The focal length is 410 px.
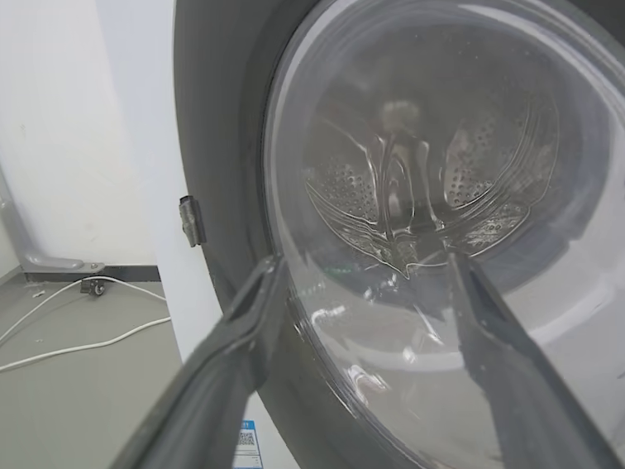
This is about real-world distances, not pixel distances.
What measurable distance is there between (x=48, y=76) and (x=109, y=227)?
0.39 meters

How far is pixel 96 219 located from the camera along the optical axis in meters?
1.17

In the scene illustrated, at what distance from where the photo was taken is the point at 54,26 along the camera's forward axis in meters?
0.96

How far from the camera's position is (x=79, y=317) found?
110.9 cm

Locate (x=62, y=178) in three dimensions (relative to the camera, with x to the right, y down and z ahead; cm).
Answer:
(-63.1, -14.2, 112.9)

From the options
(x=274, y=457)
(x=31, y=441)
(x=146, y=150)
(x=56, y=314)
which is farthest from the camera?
(x=56, y=314)

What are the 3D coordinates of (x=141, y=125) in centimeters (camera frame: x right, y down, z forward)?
(-15.5, -10.0, 40.0)

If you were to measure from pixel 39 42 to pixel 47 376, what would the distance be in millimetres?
727

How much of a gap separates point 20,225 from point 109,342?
1.538 feet

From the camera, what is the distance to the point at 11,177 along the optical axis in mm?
1146

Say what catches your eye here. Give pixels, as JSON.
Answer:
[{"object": "glass", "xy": [494, 228]}]

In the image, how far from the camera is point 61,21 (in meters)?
0.95

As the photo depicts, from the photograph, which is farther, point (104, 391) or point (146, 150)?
point (104, 391)

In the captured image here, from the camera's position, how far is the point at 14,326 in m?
1.09

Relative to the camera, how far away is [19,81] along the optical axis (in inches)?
40.49

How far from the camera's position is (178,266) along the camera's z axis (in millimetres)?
462

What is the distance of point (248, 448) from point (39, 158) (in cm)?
92.9

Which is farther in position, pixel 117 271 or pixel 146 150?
pixel 117 271
